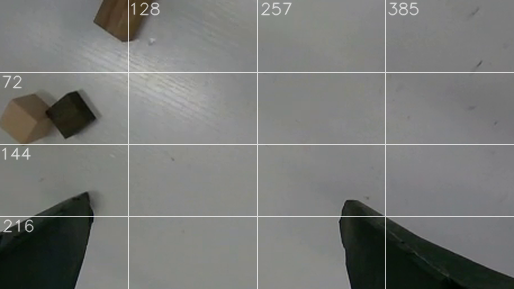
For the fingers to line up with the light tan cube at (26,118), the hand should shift 16.8 cm left.
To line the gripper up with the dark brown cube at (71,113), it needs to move 13.1 cm left.
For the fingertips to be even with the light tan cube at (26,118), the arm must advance 17.8 cm.
